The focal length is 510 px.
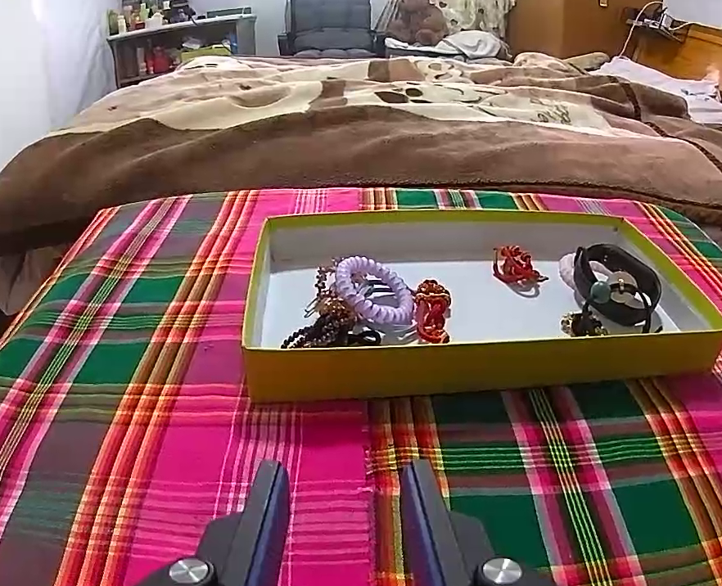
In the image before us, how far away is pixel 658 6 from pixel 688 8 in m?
0.151

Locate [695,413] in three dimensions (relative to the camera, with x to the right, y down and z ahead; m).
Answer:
(0.186, 0.061, 0.228)

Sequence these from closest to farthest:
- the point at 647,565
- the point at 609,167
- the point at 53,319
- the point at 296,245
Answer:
the point at 647,565 → the point at 53,319 → the point at 296,245 → the point at 609,167

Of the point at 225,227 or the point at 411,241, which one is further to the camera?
the point at 225,227

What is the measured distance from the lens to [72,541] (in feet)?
0.541

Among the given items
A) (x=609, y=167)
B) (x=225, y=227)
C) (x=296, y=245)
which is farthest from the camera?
(x=609, y=167)

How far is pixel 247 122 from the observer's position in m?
0.830

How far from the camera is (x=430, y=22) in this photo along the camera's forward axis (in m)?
2.504

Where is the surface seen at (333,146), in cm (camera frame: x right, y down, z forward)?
(-4.4, -24.1, 79.9)

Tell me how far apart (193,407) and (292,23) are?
2806mm

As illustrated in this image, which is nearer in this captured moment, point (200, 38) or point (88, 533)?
point (88, 533)

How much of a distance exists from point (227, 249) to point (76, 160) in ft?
1.776

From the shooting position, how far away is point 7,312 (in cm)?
81.6

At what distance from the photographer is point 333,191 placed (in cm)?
47.1

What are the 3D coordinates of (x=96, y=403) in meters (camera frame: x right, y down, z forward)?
(-0.140, 0.056, 0.234)

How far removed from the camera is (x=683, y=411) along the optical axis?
23.0 cm

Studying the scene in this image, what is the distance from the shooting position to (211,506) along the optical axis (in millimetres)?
187

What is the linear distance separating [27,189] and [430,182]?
0.658 metres

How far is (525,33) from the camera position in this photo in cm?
237.3

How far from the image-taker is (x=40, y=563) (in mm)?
153

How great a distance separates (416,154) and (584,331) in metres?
0.571

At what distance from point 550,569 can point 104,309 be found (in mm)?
302

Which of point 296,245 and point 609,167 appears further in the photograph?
point 609,167
